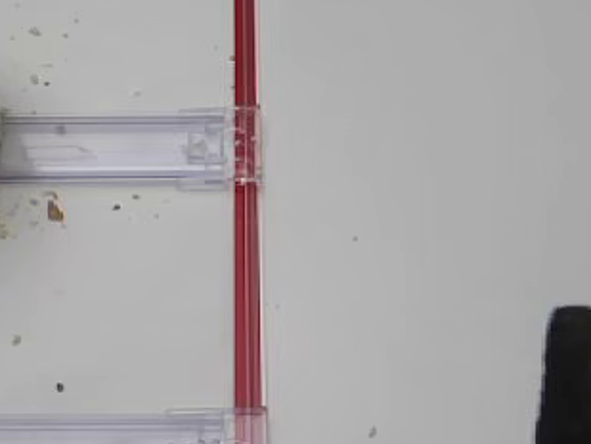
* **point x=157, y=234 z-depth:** 38.4 centimetres
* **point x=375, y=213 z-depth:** 39.5 centimetres
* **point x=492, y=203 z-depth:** 40.0 centimetres
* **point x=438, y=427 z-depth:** 35.2 centimetres
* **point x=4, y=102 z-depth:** 41.5 centimetres
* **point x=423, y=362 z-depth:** 36.4 centimetres
